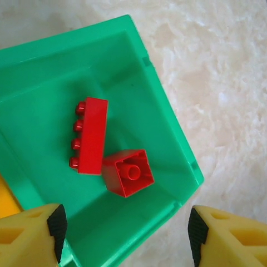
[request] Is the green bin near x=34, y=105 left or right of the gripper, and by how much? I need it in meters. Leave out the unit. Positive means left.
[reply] 0.081
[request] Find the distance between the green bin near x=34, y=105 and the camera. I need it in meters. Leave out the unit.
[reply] 0.192
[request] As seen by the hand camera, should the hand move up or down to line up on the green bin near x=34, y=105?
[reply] up
